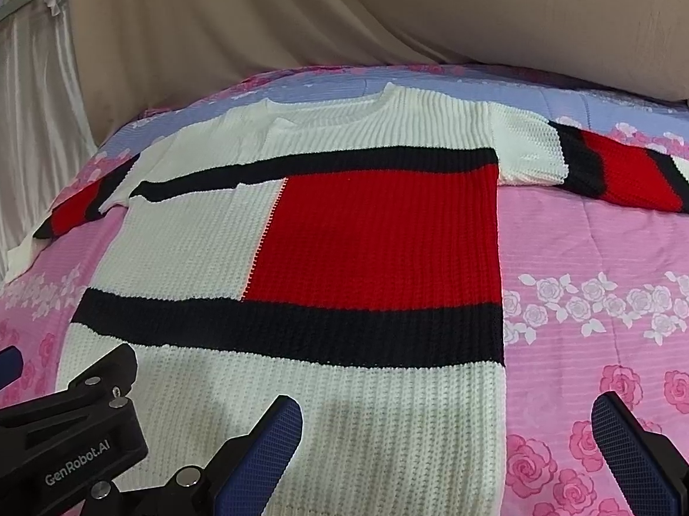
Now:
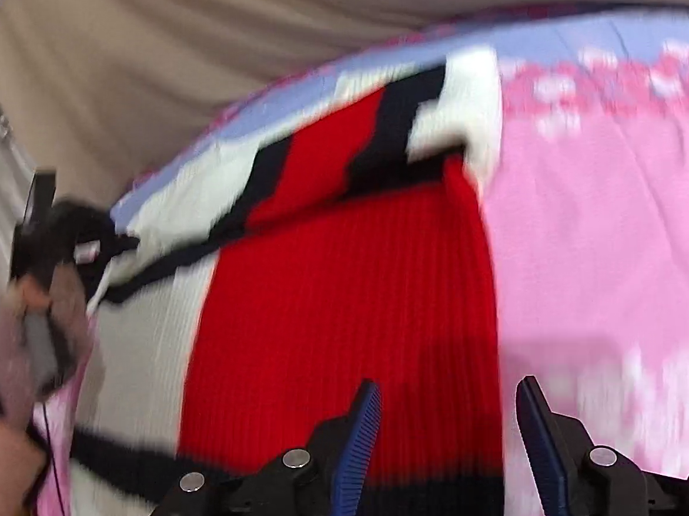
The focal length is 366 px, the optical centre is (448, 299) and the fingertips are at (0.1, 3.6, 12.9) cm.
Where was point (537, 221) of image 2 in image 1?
[517, 208]
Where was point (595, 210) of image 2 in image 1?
[550, 209]
